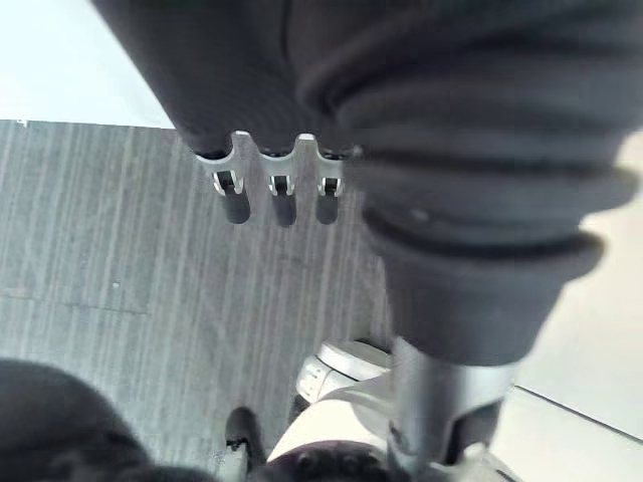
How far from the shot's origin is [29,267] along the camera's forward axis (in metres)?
0.614

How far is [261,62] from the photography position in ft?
0.217

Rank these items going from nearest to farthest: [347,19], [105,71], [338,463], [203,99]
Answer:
[347,19] → [203,99] → [338,463] → [105,71]

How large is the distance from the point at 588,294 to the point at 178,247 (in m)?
0.629

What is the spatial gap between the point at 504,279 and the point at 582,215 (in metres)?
0.020

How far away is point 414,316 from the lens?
3.13 inches

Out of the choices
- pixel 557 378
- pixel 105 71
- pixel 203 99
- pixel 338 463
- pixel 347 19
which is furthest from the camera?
pixel 105 71

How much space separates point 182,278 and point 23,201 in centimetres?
38.3

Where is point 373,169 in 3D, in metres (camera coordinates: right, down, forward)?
(0.010, -0.019, 0.073)

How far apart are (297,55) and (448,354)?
79 millimetres

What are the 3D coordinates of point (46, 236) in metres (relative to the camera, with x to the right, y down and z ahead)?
(-0.578, -0.026, 0.615)

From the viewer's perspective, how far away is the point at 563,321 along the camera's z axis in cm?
32.7

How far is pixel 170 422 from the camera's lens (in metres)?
0.580

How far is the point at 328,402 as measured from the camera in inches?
6.56

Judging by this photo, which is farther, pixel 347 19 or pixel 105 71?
pixel 105 71

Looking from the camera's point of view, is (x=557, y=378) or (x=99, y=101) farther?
(x=99, y=101)

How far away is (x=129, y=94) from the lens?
1.845 ft

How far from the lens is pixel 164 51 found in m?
0.062

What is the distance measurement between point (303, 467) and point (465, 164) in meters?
0.117

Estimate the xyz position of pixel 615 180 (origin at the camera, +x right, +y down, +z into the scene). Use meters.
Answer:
(0.057, -0.014, 0.061)

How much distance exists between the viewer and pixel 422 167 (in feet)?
0.212

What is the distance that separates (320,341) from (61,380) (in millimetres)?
479

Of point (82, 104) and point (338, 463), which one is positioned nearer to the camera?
point (338, 463)
